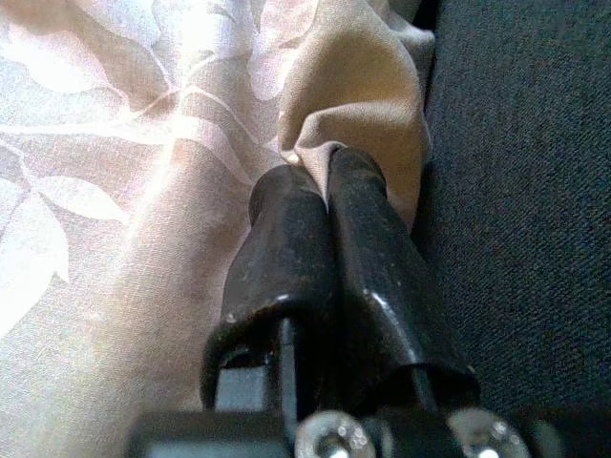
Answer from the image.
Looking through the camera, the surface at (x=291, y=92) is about 97 mm away.
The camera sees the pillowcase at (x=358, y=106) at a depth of 105 mm.
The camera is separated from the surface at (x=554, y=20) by 140 mm.
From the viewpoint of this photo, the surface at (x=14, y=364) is 76 mm away.
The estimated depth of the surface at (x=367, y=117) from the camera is 108 mm.
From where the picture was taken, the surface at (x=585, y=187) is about 112 mm away.
